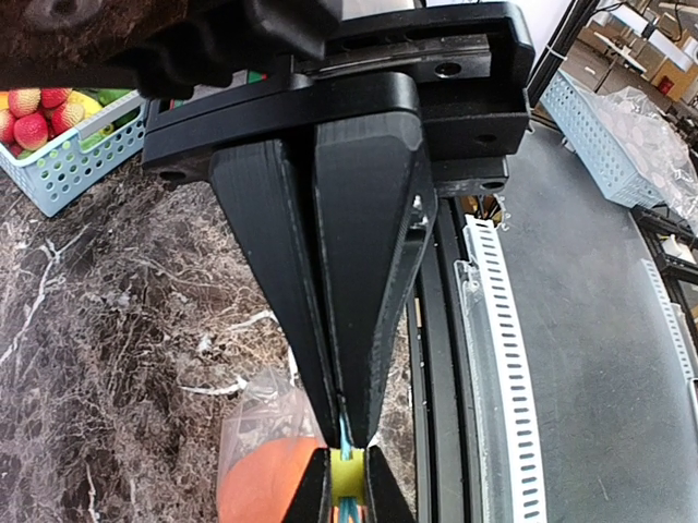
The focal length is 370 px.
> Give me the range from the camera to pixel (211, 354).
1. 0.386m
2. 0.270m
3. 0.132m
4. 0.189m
2
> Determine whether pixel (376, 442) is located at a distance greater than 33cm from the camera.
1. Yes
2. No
2
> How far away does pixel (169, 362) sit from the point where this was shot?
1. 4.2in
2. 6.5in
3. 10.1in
3
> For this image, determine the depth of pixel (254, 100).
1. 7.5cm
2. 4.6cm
1
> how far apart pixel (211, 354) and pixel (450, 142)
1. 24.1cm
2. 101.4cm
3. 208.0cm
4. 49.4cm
1
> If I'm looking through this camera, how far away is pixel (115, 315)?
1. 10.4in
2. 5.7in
1
